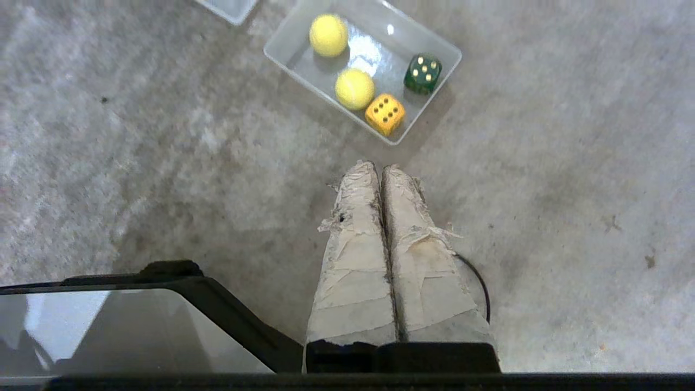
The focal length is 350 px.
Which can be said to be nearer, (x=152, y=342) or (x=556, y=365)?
(x=152, y=342)

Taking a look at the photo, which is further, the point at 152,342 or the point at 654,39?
the point at 654,39

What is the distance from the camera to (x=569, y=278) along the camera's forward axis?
1.881 ft

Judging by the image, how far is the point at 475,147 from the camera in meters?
0.591

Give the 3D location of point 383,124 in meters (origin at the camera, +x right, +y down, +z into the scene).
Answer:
(0.054, -0.115, 0.551)

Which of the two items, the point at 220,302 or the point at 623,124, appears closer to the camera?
the point at 220,302

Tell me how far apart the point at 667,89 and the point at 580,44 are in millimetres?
159

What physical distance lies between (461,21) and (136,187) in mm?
651

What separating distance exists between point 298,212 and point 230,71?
28.4cm

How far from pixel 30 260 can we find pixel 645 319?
3.556 feet

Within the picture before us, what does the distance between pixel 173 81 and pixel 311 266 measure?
0.422m

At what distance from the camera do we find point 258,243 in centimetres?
61.1

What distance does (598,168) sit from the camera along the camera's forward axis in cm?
57.9

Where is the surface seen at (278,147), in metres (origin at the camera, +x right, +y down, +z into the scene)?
(-0.123, -0.088, 0.617)

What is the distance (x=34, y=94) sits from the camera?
661 mm

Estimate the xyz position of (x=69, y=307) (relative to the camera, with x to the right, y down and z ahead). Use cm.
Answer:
(-30.0, 11.9, 37.3)

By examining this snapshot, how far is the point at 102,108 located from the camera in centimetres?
64.8

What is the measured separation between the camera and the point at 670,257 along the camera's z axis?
57.1cm

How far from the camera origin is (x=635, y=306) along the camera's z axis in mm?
569

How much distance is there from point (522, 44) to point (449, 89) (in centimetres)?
14.6

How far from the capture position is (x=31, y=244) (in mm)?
646
